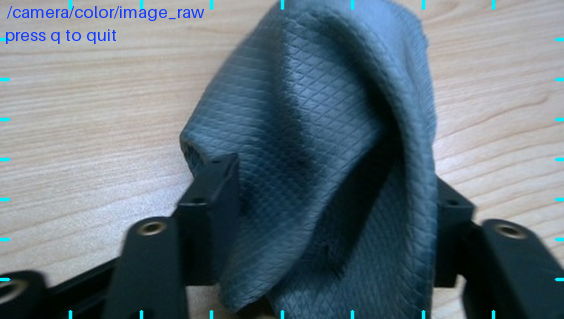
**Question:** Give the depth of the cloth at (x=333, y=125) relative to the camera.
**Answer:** 77mm

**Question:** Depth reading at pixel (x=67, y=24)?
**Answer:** 159mm

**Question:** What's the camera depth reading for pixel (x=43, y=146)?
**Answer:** 122mm

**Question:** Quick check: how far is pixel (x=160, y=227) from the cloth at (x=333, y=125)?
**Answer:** 49mm

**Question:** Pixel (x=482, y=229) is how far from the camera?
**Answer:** 63mm

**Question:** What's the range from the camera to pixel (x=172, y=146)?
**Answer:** 127mm

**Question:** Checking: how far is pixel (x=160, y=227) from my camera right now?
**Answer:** 65mm

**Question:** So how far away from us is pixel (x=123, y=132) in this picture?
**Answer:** 128mm

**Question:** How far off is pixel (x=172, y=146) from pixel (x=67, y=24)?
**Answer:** 104mm

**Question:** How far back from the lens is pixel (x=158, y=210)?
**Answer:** 112mm

